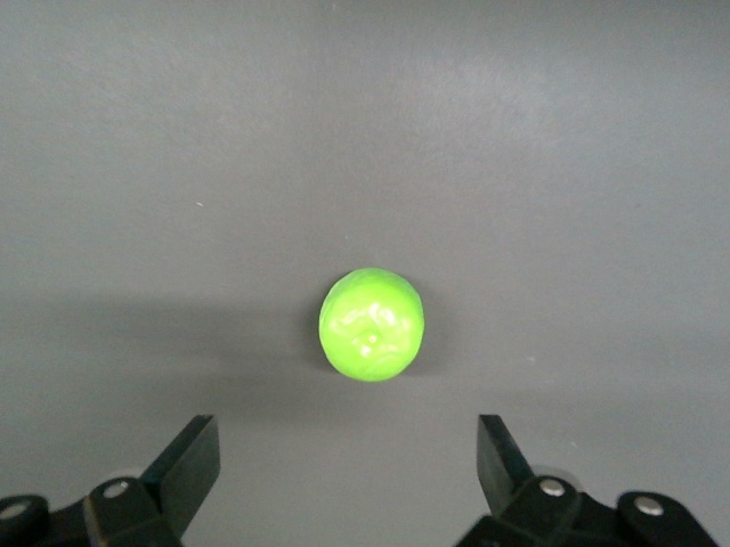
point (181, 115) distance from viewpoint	32.5 cm
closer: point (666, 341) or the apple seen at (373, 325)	the apple seen at (373, 325)
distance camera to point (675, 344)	36.4 cm
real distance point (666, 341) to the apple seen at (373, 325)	25.6 cm
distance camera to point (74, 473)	37.1 cm
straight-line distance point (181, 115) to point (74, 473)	31.1 cm
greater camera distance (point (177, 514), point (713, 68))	point (713, 68)
